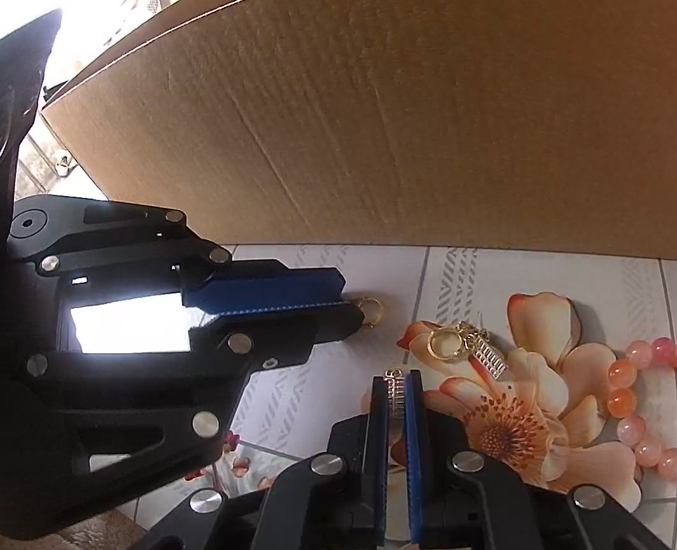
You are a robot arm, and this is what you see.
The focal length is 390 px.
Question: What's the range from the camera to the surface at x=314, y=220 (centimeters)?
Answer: 16.3

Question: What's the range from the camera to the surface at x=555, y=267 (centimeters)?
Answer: 13.4

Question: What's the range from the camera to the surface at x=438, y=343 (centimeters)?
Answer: 13.3

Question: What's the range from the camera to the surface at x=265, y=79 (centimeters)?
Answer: 10.6

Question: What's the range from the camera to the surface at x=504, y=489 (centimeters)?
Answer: 6.3

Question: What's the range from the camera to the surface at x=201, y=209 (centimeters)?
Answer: 17.7

